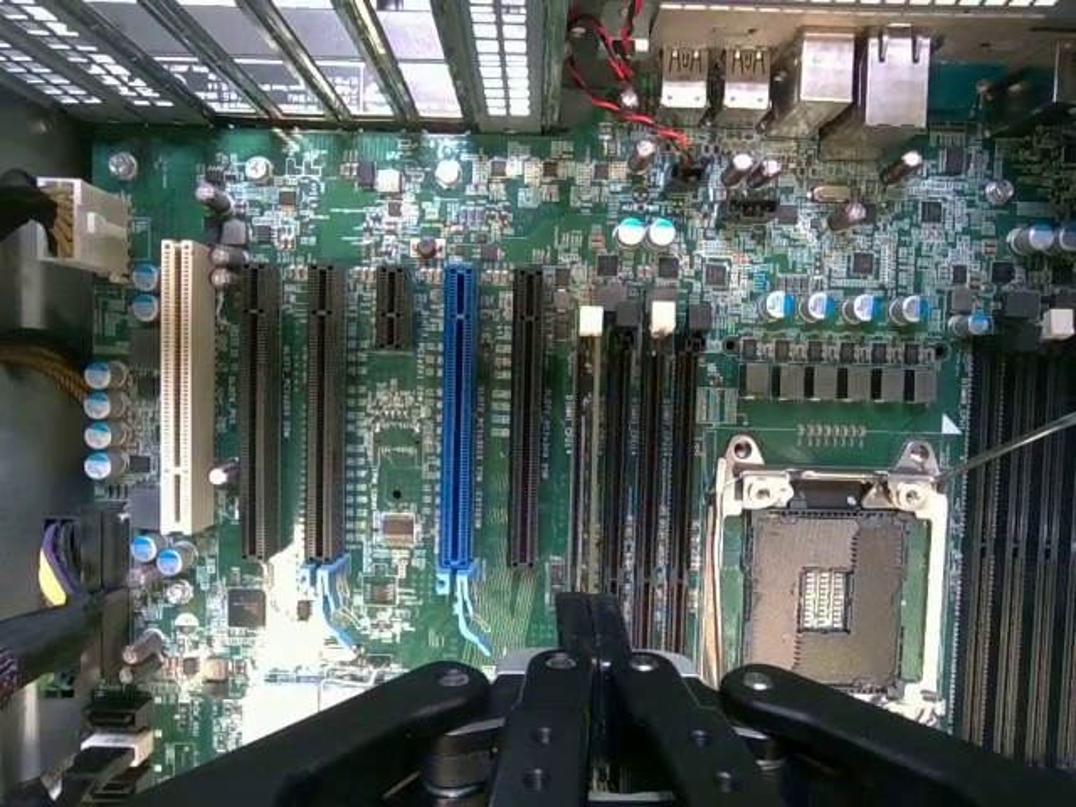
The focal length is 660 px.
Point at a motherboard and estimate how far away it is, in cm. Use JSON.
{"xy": [458, 379], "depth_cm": 19.9}
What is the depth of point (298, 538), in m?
0.208
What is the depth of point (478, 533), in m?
0.208
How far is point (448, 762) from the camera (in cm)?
9.5
